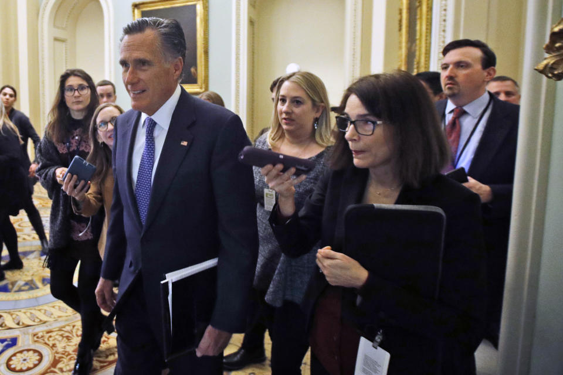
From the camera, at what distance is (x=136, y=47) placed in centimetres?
145

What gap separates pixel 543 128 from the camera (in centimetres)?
150

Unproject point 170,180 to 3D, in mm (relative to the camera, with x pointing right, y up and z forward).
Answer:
(-377, 23, 1428)

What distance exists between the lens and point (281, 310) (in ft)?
6.63

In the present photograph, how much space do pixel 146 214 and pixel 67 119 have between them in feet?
4.96

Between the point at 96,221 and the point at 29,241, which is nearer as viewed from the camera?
the point at 96,221

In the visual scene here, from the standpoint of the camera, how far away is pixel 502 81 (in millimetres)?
3496

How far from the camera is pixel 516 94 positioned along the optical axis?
11.6ft

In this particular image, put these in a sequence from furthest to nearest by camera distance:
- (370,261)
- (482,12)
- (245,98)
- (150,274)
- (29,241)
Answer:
1. (245,98)
2. (29,241)
3. (482,12)
4. (150,274)
5. (370,261)

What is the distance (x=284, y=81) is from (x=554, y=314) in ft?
5.63

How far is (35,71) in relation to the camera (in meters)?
9.88

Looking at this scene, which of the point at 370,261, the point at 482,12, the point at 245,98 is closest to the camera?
the point at 370,261

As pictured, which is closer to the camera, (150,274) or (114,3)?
(150,274)

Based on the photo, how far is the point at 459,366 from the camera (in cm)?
128

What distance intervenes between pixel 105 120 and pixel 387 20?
3629 millimetres

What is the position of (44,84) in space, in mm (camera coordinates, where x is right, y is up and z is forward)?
(-5636, 2459, 9938)

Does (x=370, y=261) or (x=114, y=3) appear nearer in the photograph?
(x=370, y=261)

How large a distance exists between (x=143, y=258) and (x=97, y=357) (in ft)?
5.68

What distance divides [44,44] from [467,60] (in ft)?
33.5

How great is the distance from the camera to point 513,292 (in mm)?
1632

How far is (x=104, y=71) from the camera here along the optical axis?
1065 centimetres

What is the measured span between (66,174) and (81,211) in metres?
0.32

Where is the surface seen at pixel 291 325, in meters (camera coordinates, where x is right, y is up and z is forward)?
(0.05, -0.65, 1.96)
